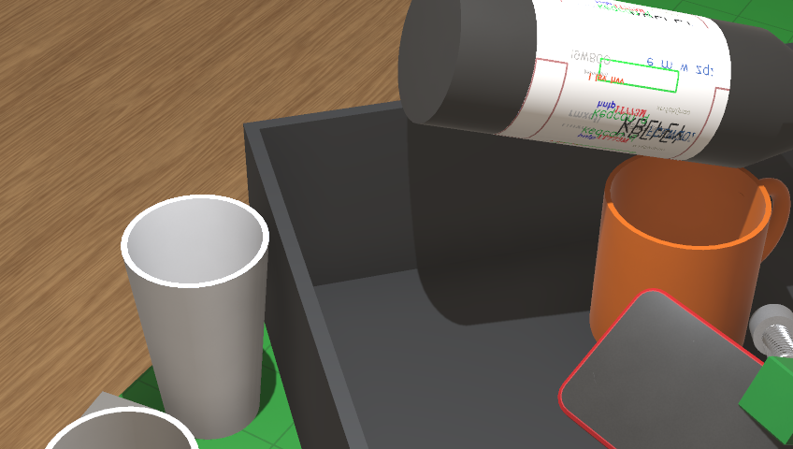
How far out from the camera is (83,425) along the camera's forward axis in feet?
2.107

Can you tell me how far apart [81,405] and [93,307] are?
8.06 inches

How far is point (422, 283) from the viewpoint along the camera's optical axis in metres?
0.855

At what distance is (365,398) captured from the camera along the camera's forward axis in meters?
0.782

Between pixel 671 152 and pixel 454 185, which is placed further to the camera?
pixel 454 185

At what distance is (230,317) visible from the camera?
2.310 feet

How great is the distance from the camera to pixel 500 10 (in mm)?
687

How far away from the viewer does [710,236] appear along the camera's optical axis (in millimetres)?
829

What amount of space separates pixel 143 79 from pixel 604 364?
6.928ft

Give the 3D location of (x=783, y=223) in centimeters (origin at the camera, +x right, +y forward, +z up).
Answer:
(22.0, 82.6, 0.1)

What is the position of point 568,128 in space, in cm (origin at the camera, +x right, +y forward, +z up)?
(8.5, 71.8, 4.7)

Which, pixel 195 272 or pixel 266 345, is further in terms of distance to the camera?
pixel 266 345

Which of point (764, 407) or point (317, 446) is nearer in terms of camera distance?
point (764, 407)

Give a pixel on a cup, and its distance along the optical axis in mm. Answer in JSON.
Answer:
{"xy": [203, 317], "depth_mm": 697}

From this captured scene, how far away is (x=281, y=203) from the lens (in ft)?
2.376

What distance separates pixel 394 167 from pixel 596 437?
0.734 ft

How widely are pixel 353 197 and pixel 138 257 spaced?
0.144 meters

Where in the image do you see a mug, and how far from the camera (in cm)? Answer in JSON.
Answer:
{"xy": [688, 219], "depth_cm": 83.0}

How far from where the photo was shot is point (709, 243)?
83.3 cm
